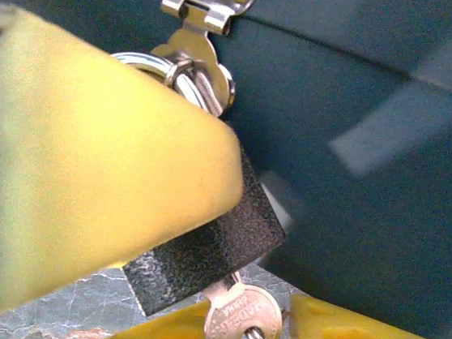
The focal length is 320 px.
[request] Relative to the hand, does the dark blue tin seen at (x=389, y=202) fall on the left or right?
[reply] right
[request] Relative to the hand, does the padlock seen at (x=206, y=246) fall on the left or right?
[reply] left
[request] Measure the gap from the fingertips to the key seen at (x=241, y=323).
[reply] 2.8 cm
[request] How far vertically does the dark blue tin seen at (x=389, y=202) sit from the gripper's forward line, in the gripper's own frame?
[reply] up by 4.0 cm
[request] Work out how far the dark blue tin seen at (x=389, y=202) is from the camera's viewpoint.
[reply] 7.0 cm
